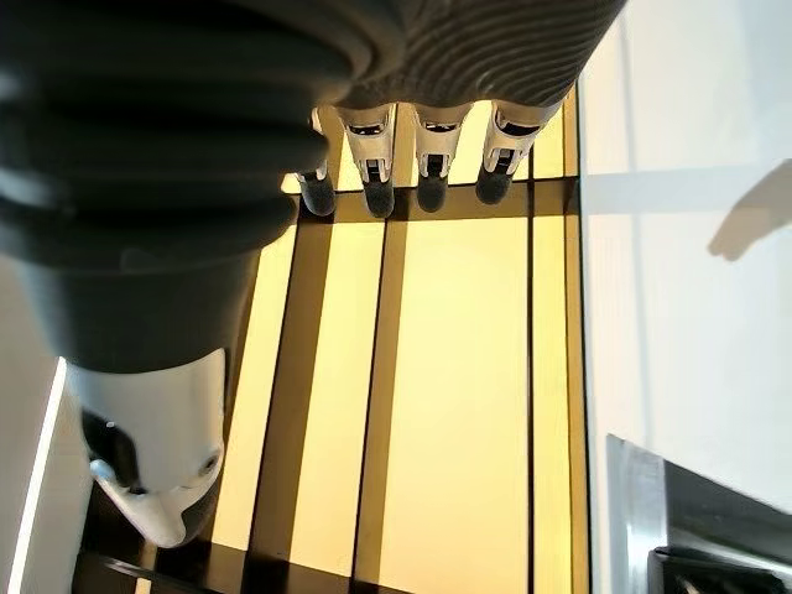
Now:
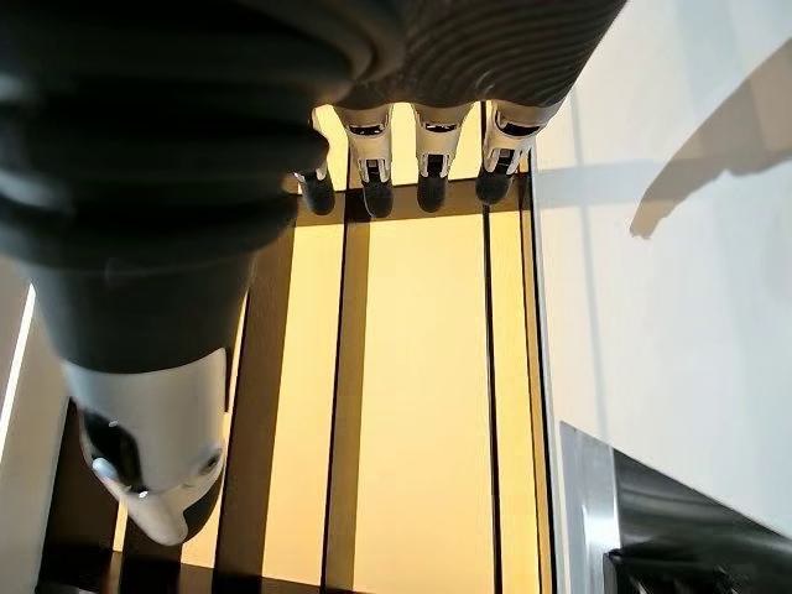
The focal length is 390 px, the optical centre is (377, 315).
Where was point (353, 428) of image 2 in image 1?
[386, 426]
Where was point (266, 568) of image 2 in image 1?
[294, 555]
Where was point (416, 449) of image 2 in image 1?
[448, 451]
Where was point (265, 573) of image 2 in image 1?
[293, 559]
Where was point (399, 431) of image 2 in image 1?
[431, 431]
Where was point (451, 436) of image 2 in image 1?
[484, 439]
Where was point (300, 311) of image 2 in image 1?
[336, 308]
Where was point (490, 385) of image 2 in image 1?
[527, 390]
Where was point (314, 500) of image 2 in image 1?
[346, 495]
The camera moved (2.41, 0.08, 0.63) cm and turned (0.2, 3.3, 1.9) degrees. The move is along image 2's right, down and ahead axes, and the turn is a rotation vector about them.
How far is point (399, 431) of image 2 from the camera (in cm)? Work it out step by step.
Match in image 1: (431, 431)
Lens distortion: small
Without the rotation = (431, 431) rotated by (-0.2, -3.3, -1.9) degrees = (412, 430)
Disparity in x = 412 − 399 = 13 px
Pixels from centre = 412 − 377 = 35 px
Depth = (focal length × move right − pixels from centre × move ahead) / disparity = (390 × 2.41 − 35 × 0.63) / 13 = (939.9 − 22.05) / 13 = 917.85 / 13 = 70.6 cm
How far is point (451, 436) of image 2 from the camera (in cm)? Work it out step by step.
Match in image 1: (484, 439)
Lens distortion: small
Without the rotation = (484, 439) rotated by (-0.2, -3.3, -1.9) degrees = (464, 436)
Disparity in x = 464 − 451 = 13 px
Pixels from centre = 464 − 377 = 87 px
Depth = (focal length × move right − pixels from centre × move ahead) / disparity = (390 × 2.41 − 87 × 0.63) / 13 = (939.9 − 54.81) / 13 = 885.09 / 13 = 68.1 cm
